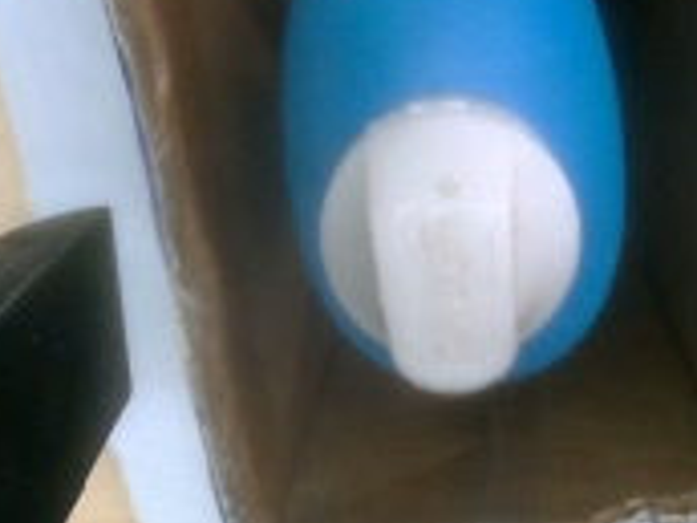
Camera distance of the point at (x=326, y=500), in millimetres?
176 mm
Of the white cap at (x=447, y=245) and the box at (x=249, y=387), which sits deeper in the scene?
the box
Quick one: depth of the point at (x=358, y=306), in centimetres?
11.1 cm
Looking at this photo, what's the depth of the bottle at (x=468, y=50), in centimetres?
11.6 cm
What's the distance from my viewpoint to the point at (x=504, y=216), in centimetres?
10.0 cm
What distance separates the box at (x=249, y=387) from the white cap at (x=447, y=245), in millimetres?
78 mm
